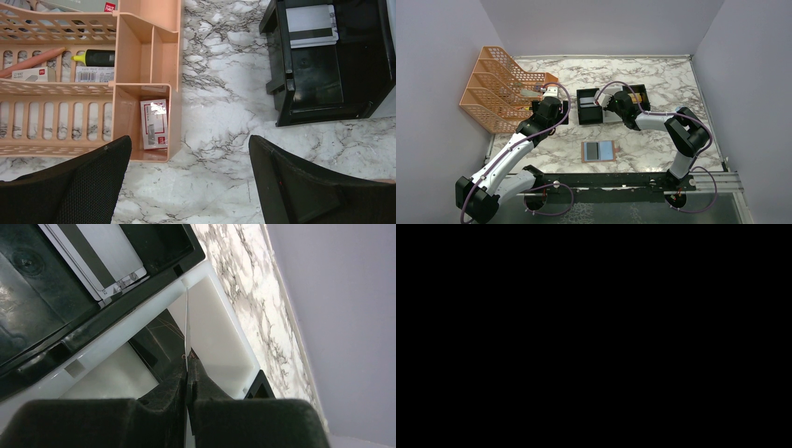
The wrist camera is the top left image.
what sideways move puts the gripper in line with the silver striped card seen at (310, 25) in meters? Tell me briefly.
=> Best guess: 0.168 m right.
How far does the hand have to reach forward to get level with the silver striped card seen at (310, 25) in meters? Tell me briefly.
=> Still 0.199 m.
